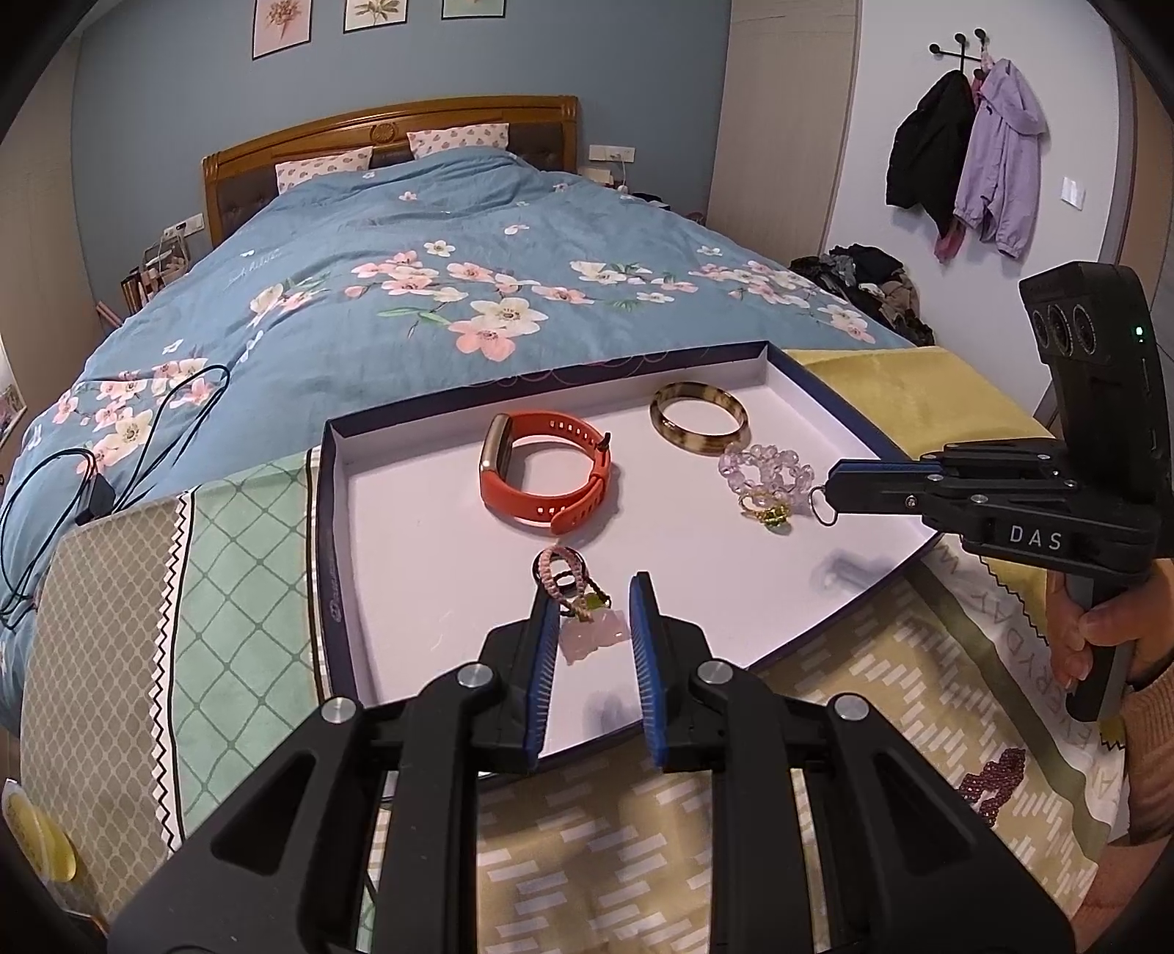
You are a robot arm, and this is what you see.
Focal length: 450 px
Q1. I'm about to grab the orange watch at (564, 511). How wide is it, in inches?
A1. I'd put it at 2.4 inches.

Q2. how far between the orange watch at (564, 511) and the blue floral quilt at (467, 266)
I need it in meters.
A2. The distance is about 0.637 meters.

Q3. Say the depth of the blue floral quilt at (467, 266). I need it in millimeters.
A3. It's roughly 680 millimeters from the lens.

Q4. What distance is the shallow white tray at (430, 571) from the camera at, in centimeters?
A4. Roughly 18.5 centimeters from the viewpoint.

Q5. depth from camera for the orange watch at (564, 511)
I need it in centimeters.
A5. 19.4 centimeters or so.

